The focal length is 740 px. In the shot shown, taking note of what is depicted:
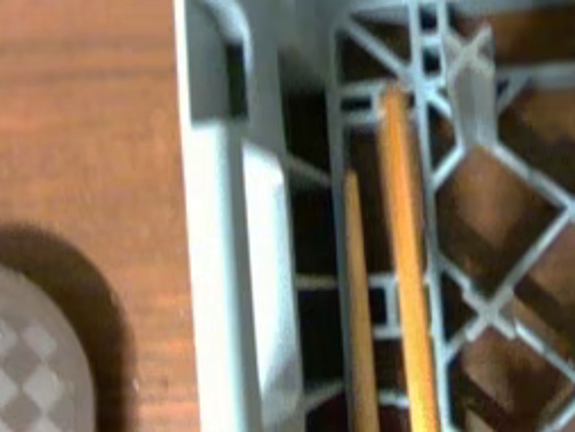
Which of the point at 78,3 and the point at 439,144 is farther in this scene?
the point at 78,3

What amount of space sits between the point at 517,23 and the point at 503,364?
110mm

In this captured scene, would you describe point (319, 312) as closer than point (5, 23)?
Yes

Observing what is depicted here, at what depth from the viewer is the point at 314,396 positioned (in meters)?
0.199

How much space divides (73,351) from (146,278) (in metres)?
0.035

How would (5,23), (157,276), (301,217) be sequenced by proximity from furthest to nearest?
(5,23), (157,276), (301,217)

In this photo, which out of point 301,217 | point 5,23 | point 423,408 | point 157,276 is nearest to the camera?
point 423,408

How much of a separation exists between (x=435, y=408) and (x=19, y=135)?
0.594 feet

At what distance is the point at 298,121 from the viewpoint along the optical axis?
0.230 m

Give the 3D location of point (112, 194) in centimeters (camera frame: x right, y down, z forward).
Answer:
(-6.0, -0.7, 27.5)

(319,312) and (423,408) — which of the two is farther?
(319,312)

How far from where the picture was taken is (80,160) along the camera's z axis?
0.916 ft

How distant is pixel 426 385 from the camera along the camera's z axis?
0.647ft

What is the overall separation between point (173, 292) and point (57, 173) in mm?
61

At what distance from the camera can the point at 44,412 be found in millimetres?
270

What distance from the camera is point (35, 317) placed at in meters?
0.274

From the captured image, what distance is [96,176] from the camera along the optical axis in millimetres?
277

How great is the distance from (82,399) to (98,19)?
5.29 inches

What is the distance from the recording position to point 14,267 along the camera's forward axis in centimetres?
28.1

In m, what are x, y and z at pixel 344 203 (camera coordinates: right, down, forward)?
(0.018, -0.004, 0.233)

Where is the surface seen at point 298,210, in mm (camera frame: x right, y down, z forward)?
(4, -1, 220)

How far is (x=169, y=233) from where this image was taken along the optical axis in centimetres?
26.7

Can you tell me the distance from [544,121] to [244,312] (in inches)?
5.13
